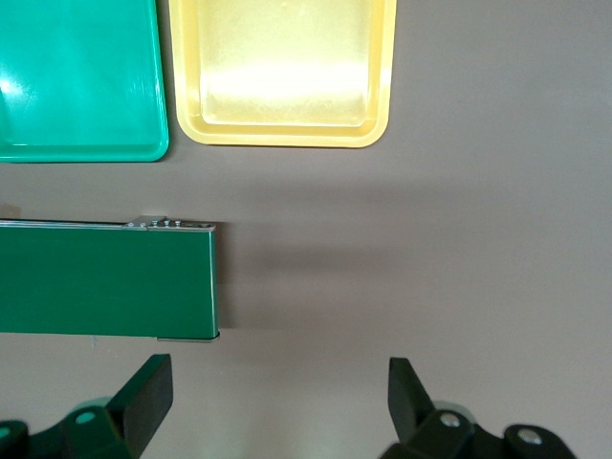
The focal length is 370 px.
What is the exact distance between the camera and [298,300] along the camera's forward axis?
21.82 inches

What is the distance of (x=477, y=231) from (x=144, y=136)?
0.477 meters

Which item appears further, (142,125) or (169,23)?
(142,125)

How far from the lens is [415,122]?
48.6 cm

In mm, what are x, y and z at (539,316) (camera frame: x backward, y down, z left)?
(-557, 131, -351)

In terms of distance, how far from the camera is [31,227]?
18.04 inches

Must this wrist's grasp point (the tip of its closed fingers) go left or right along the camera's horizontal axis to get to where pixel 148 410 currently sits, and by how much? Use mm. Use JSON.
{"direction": "left", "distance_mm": 45}

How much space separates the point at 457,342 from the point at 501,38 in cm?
42.9

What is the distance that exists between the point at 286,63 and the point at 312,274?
0.289 m

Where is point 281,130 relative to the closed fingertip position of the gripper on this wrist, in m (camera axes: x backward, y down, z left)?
(-0.317, -0.190, 0.024)

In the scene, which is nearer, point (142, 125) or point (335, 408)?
point (142, 125)

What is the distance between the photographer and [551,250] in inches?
20.84

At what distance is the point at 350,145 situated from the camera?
1.552ft

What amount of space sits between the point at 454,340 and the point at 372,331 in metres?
0.129

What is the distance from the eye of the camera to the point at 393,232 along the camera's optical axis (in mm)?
525

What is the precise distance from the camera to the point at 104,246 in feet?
1.518

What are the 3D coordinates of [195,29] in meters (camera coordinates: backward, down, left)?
(-0.455, -0.250, 0.140)

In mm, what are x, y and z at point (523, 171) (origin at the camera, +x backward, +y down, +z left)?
(-501, -81, -294)

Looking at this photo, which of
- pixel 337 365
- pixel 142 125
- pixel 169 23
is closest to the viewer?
pixel 169 23

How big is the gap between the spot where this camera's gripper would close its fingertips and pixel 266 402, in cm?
49.5

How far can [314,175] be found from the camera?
0.506 m

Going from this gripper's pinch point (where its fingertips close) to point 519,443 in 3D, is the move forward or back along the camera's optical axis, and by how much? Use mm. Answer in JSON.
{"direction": "back", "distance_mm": 71}

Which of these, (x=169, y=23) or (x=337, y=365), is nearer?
(x=169, y=23)

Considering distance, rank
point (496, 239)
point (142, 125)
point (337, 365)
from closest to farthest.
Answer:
point (142, 125), point (496, 239), point (337, 365)

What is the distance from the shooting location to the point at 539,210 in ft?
1.689

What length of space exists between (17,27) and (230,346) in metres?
0.512

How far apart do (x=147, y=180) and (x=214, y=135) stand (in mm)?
122
